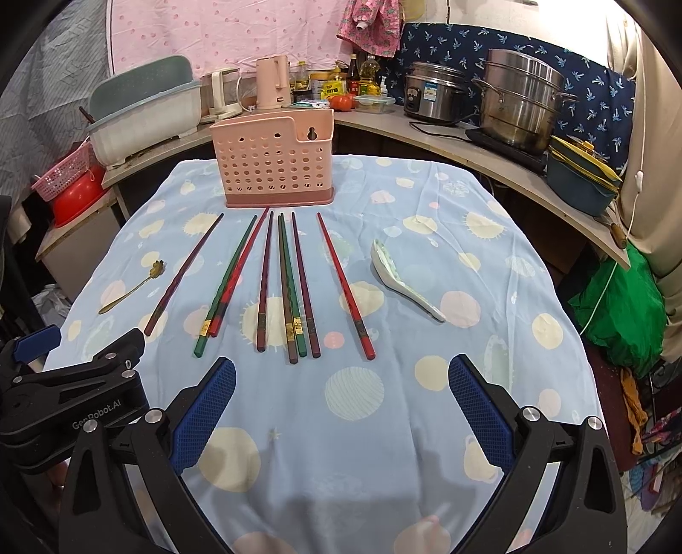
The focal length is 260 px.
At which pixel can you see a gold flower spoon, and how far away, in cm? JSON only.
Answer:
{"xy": [134, 288], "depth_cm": 27.6}

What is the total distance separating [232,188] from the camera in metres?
0.39

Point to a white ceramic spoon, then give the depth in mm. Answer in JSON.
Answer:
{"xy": [399, 285], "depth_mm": 277}

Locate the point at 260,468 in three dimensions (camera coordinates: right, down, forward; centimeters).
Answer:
(-6.0, 13.3, 15.3)

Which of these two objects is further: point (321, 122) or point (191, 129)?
point (191, 129)

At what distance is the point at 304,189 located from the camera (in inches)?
15.33

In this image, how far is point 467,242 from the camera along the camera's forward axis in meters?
0.34

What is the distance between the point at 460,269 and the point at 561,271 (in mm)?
589

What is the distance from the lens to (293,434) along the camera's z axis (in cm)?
17.5

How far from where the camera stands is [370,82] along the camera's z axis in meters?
0.97

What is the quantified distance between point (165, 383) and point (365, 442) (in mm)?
184

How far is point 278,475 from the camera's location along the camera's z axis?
0.15 metres

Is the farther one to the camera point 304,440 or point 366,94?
point 366,94

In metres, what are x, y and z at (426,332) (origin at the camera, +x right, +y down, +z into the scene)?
(0.081, 0.044, 0.244)

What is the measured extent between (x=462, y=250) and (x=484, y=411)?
0.943 ft

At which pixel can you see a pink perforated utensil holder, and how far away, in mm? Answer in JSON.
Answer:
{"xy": [275, 160], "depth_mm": 351}

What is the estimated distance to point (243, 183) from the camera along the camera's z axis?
0.38m

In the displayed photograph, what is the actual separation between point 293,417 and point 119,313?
0.854 feet

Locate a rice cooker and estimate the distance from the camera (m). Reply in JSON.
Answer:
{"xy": [431, 96], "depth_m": 0.781}

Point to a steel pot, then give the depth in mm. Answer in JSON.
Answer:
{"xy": [522, 107], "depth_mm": 499}

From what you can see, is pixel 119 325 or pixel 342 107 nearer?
pixel 119 325

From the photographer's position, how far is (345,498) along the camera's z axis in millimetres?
140
